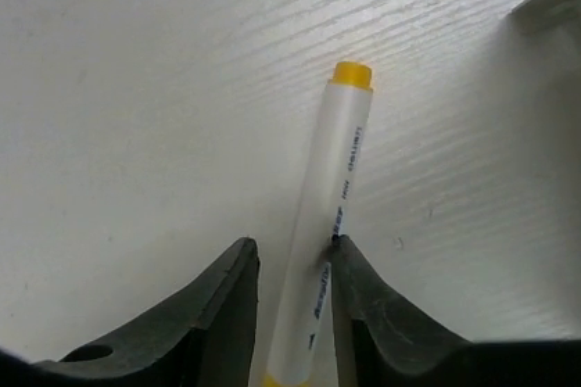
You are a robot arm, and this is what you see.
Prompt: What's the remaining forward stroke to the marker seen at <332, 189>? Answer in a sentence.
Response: The forward distance from the fingertips along the approach axis to the marker seen at <332, 189> is 0.018 m.

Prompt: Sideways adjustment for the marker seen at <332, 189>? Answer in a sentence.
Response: With respect to the gripper tips, the lateral displacement of the marker seen at <332, 189> is 0.011 m to the right.

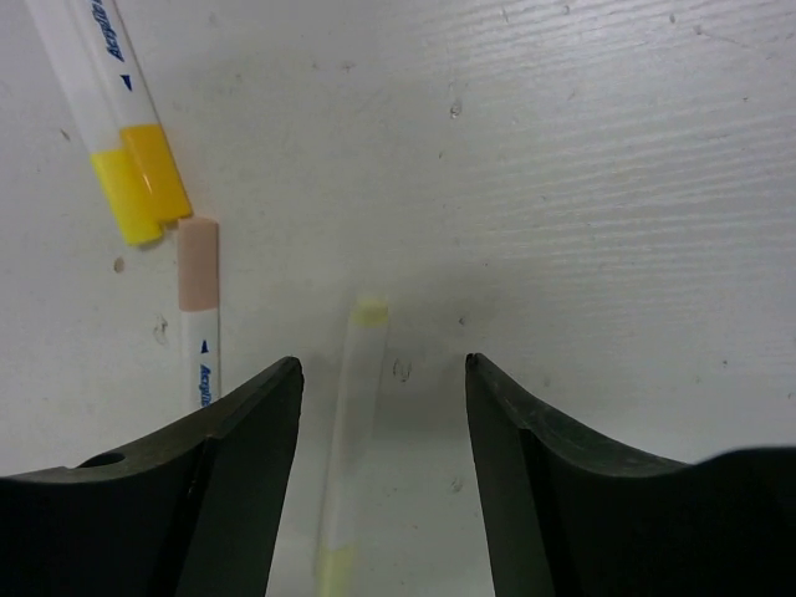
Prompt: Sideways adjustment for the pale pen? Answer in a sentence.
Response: With respect to the gripper tips, the lateral displacement of the pale pen is 0.012 m to the left.

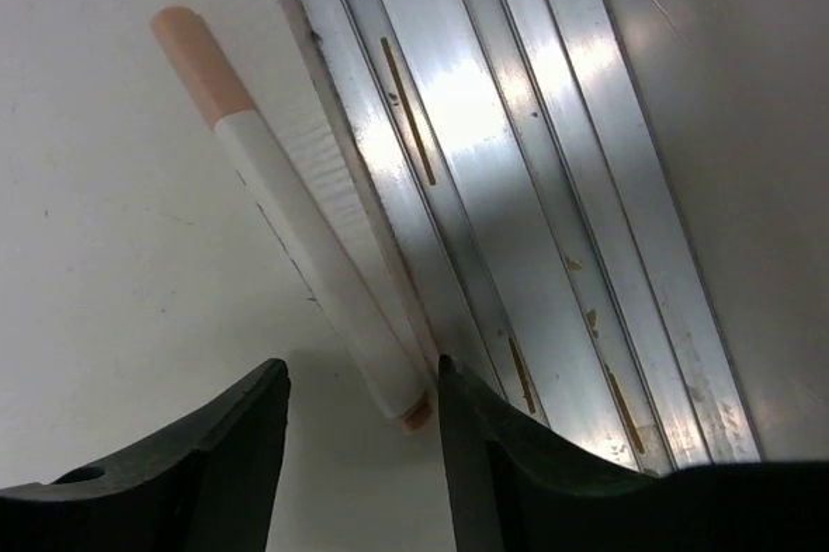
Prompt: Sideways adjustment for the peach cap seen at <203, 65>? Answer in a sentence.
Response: With respect to the gripper tips, the lateral displacement of the peach cap seen at <203, 65> is 0.041 m to the left.

